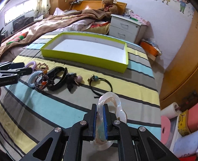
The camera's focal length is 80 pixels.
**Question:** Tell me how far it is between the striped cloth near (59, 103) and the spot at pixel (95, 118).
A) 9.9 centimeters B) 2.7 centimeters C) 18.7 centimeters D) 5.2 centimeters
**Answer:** A)

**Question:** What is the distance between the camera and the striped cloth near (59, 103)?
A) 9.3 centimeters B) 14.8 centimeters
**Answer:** B)

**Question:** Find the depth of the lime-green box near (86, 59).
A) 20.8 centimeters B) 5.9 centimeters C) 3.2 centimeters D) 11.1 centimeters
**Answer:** A)

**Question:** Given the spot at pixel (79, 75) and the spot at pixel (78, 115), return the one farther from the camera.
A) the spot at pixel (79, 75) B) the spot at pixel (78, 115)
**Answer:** A)

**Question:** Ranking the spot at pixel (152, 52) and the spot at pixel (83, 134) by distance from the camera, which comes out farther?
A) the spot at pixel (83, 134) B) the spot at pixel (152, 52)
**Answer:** B)

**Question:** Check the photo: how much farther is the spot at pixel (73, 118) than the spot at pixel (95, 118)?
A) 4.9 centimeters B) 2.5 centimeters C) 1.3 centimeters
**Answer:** A)

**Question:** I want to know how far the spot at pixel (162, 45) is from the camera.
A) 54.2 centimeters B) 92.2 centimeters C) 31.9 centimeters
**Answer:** B)

